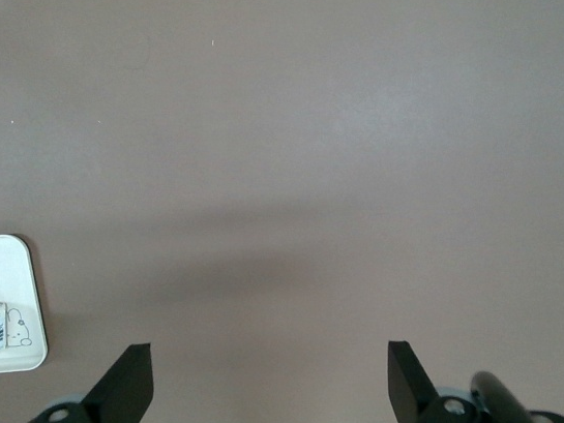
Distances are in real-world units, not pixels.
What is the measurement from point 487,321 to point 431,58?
1.275 feet

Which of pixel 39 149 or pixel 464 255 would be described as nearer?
pixel 464 255

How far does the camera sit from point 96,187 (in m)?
0.609

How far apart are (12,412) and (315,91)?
71.5cm

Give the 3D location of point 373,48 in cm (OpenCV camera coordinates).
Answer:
(12.5, -22.4, 53.8)

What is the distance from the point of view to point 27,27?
1.904ft

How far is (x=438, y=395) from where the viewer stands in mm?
112

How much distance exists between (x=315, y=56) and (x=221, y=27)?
13.6 centimetres

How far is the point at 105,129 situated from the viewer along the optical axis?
59.3 cm

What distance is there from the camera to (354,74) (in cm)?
54.6

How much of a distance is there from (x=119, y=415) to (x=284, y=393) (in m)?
0.557

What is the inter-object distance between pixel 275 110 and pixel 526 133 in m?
0.349

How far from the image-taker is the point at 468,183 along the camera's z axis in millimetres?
554

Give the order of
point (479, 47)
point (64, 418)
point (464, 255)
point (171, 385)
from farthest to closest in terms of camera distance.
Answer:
point (171, 385), point (464, 255), point (479, 47), point (64, 418)

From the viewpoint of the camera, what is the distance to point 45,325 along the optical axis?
0.653 metres

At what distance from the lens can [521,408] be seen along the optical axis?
0.104m

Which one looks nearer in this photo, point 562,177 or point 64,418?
point 64,418

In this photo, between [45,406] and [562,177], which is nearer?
[562,177]

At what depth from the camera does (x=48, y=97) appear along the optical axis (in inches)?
23.39

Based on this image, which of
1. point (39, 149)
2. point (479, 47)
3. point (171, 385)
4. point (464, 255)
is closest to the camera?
point (479, 47)

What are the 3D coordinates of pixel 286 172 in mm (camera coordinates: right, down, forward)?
(6, -57, 577)

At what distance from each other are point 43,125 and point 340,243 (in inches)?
18.66

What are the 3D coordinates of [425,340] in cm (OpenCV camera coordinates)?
(21.6, 19.4, 59.6)
